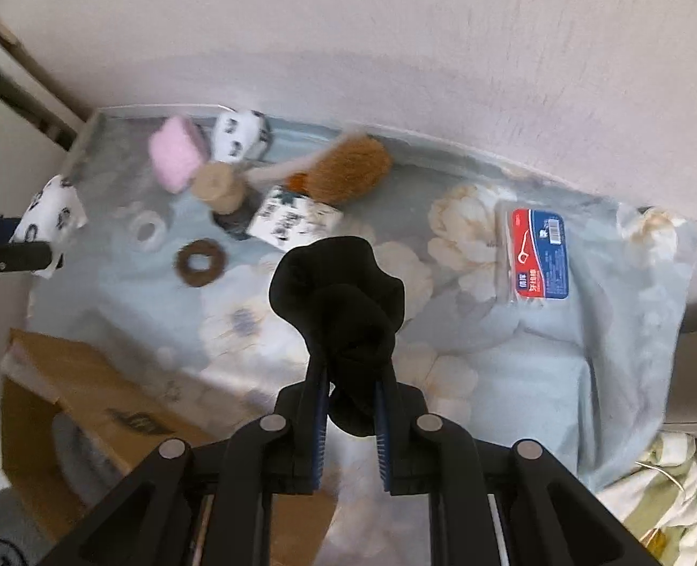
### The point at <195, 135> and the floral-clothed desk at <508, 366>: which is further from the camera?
the point at <195, 135>

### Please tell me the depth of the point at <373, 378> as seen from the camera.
106 millimeters

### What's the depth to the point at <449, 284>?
227 millimeters

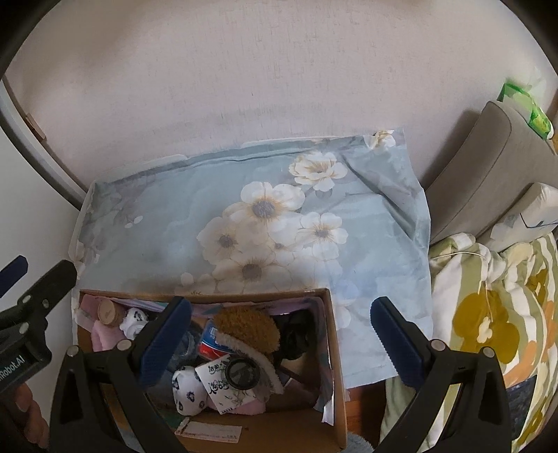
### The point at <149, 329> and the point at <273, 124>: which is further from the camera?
the point at <273, 124>

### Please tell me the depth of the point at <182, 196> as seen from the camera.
345 millimeters

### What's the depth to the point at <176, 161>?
366 millimeters

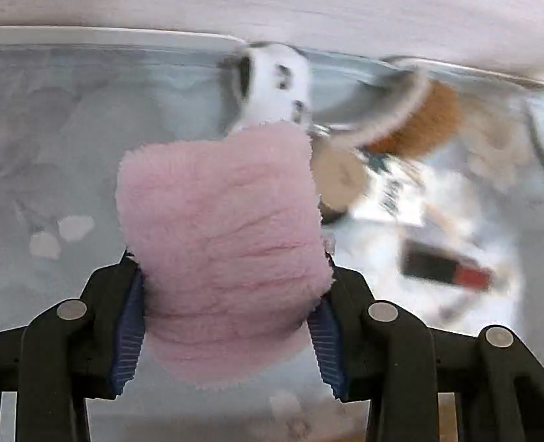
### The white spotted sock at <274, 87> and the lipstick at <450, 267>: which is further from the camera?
the lipstick

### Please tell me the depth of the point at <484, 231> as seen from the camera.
322 millimeters

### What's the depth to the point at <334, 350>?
81 millimeters

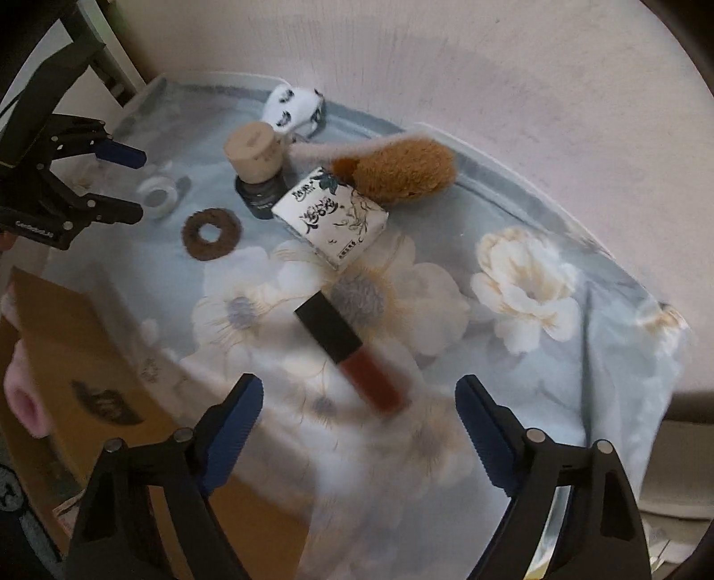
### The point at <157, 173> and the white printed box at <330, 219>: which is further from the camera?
the point at <157, 173>

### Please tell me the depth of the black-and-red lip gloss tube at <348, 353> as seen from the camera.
145 millimeters

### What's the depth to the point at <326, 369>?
151 millimeters

